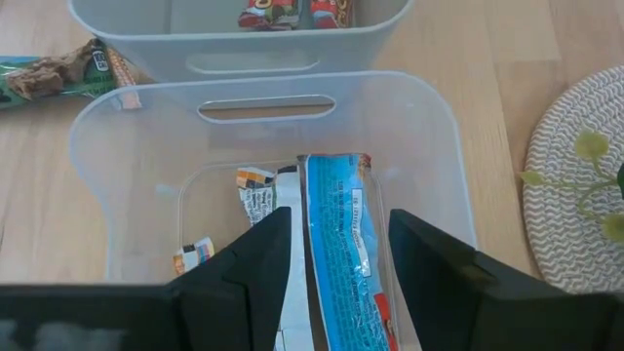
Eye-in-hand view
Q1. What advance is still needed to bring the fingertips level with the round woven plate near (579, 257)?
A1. ~5.0 cm

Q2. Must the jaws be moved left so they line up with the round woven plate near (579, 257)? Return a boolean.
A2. false

